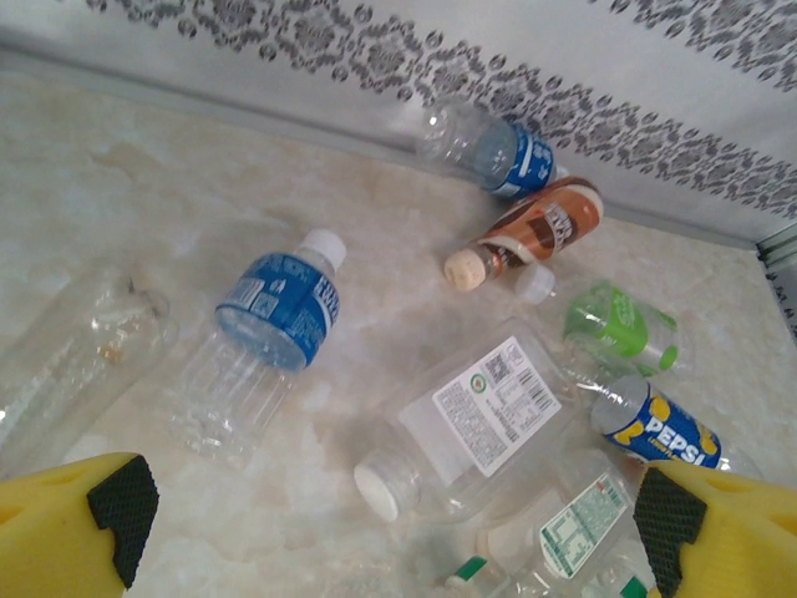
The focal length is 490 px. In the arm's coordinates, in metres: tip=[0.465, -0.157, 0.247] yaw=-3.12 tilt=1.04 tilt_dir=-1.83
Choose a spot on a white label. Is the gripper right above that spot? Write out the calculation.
White label: pixel (499, 401)
Going straight down, the gripper lands at: (221, 545)
Offset right in the image ≈ 0.156 m
Offset up in the image ≈ 0.088 m
Image right, in the arm's axes = (cos(yaw), sin(yaw)) = (cos(-3.12), sin(-3.12)) = (-1.000, -0.022)
Image up, in the arm's axes = (-sin(yaw), cos(yaw)) = (0.022, -1.000)
Move = offset right · image right + offset up · image up = 0.156 · (-1.000, -0.022) + 0.088 · (0.022, -1.000) = (-0.154, -0.091) m
Goal = tip + move = (0.465, -0.157) + (-0.154, -0.091) = (0.311, -0.248) m
Length of the move = √((-0.154)² + (-0.091)²) = 0.179 m
Lined up (within 0.02 m)? 0.179 ≥ 0.02, so no
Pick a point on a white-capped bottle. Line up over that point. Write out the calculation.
White-capped bottle: pixel (468, 426)
Going straight down, the gripper lands at: (221, 545)
Offset right in the image ≈ 0.131 m
Offset up in the image ≈ 0.068 m
Image right, in the arm's axes = (cos(yaw), sin(yaw)) = (cos(-3.12), sin(-3.12)) = (-1.000, -0.022)
Image up, in the arm's axes = (-sin(yaw), cos(yaw)) = (0.022, -1.000)
Move = offset right · image right + offset up · image up = 0.131 · (-1.000, -0.022) + 0.068 · (0.022, -1.000) = (-0.130, -0.071) m
Goal = tip + move = (0.465, -0.157) + (-0.130, -0.071) = (0.335, -0.228) m
Length of the move = √((-0.130)² + (-0.071)²) = 0.148 m
Lined up before the move (within 0.02 m)? 0.148 ≥ 0.02, so no
